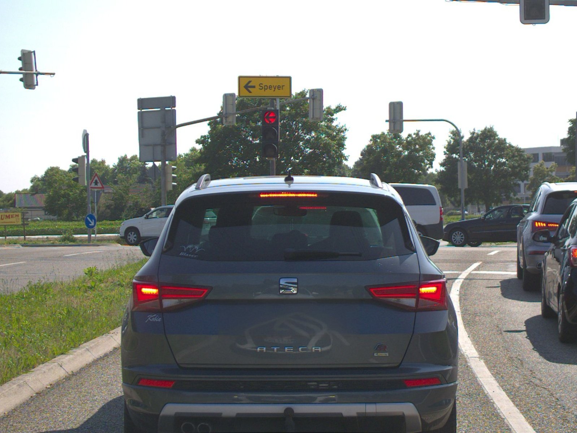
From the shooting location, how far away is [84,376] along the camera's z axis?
398 inches

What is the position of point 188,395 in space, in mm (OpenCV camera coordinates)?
(-490, 868, 6038)

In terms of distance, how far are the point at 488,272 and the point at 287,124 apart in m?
47.1

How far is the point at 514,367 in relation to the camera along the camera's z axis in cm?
1071

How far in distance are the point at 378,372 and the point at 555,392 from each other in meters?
3.67

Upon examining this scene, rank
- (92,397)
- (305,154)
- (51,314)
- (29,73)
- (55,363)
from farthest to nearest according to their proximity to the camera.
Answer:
(305,154) > (29,73) > (51,314) > (55,363) > (92,397)

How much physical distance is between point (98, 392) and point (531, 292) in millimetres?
10450

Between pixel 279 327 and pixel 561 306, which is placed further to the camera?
pixel 561 306

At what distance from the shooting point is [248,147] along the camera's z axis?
228 feet

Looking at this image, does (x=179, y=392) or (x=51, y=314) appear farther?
(x=51, y=314)

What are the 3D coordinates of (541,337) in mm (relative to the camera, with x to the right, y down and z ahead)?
(2650, 1254, 12955)

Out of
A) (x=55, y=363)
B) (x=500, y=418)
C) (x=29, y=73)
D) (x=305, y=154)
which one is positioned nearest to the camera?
(x=500, y=418)

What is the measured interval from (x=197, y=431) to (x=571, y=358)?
20.0ft

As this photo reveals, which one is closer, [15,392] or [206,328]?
[206,328]

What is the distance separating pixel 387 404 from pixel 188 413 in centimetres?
97

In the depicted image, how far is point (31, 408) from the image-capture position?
8.62 meters

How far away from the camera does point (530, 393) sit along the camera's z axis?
9.25 meters

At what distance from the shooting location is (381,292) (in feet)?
20.2

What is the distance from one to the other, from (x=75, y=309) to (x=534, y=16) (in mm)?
16326

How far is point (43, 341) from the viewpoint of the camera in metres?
10.8

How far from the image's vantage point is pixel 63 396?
29.9 feet

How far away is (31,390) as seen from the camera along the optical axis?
29.5 feet

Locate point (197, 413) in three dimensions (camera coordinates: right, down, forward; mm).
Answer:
(-440, 947, 5982)
